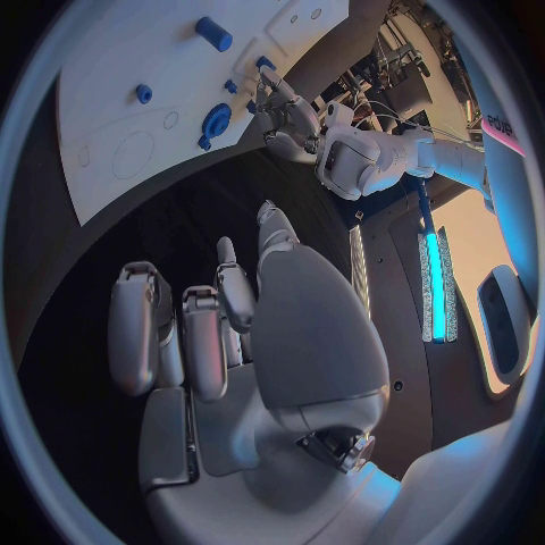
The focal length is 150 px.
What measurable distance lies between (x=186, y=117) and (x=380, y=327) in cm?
179.3

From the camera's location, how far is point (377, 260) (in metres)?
1.705

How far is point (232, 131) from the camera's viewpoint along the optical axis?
0.310 m

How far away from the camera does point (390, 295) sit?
4.477 feet

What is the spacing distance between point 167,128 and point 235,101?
5.75 inches

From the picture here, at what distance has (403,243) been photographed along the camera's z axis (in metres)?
1.533

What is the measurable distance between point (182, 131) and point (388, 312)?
6.069 feet

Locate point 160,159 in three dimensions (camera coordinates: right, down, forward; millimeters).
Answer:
(-178, -150, 191)

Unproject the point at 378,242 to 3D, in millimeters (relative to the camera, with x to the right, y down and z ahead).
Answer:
(1568, -339, 1831)

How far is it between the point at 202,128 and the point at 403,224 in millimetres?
2553

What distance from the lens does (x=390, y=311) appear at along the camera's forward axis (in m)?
1.281

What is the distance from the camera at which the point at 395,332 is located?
3.741 feet

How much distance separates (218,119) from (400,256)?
85.05 inches

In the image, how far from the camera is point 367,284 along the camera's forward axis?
5.370 feet

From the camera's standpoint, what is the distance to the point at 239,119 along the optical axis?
11.37 inches

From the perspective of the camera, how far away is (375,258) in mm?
1745

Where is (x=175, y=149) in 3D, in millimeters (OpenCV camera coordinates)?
(-160, -170, 204)

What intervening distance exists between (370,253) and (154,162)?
2300mm
